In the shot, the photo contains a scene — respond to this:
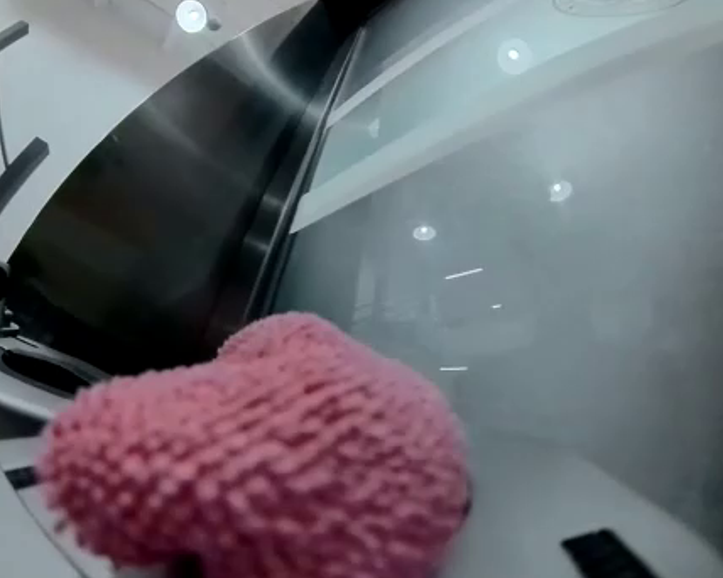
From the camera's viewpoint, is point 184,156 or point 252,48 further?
point 252,48

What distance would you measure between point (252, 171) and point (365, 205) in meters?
0.238

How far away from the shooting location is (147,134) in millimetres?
204

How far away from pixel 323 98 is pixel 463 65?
0.320 metres

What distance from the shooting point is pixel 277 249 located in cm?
21.7

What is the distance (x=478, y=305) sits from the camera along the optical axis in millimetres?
99

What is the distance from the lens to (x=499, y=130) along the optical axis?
0.121 metres

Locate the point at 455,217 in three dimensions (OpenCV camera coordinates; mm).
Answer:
(47, -34, 121)

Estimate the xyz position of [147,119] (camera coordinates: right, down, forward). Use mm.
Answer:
(-256, -206, 203)

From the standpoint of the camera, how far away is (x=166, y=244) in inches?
8.59

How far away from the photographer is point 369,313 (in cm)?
14.1

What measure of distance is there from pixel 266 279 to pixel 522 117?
8.24 inches

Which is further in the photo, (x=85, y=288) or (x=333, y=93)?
(x=333, y=93)

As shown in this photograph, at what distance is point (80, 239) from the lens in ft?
0.486

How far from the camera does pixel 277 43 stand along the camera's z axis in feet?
1.328

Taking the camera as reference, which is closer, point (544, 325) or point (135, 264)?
point (544, 325)

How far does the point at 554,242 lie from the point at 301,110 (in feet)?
1.652
